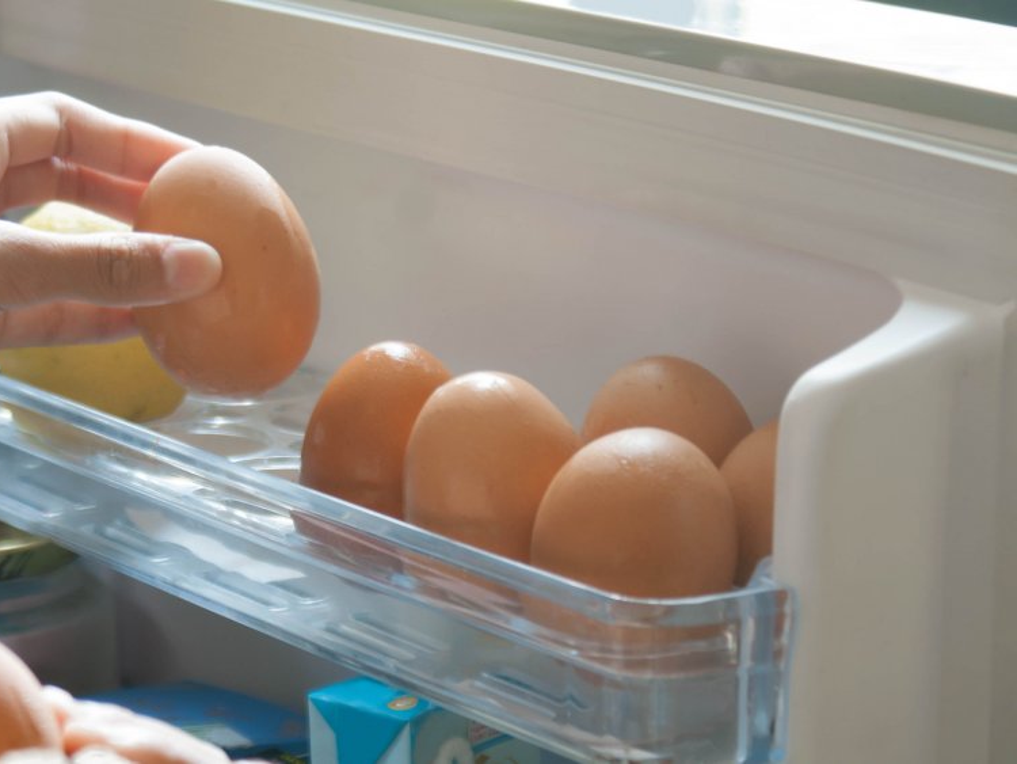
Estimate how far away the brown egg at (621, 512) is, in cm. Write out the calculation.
Endpoints: (531, 533), (737, 533)
Real span: about 4.1 cm
Span in the image = 737 - 531 = 206 px
Focal length: about 3390 px
Distance from the camera = focal length * real span / span in the image = 3390 * 4.1 / 206 = 67.5 cm
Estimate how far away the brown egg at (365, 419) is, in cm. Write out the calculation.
Endpoints: (403, 341), (347, 501)
Real span: about 3.7 cm
Span in the image = sqrt((403 - 347)^2 + (501 - 341)^2) = 170 px
Distance from the camera = focal length * real span / span in the image = 3390 * 3.7 / 170 = 73.8 cm
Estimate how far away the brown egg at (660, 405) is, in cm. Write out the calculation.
Endpoints: (593, 399), (753, 428)
Real span: about 3.5 cm
Span in the image = sqrt((753 - 593)^2 + (428 - 399)^2) = 163 px
Distance from the camera = focal length * real span / span in the image = 3390 * 3.5 / 163 = 72.8 cm
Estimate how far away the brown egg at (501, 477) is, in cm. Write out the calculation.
Endpoints: (521, 378), (449, 537)
Real span: about 3.6 cm
Span in the image = sqrt((521 - 449)^2 + (537 - 378)^2) = 175 px
Distance from the camera = focal length * real span / span in the image = 3390 * 3.6 / 175 = 69.7 cm
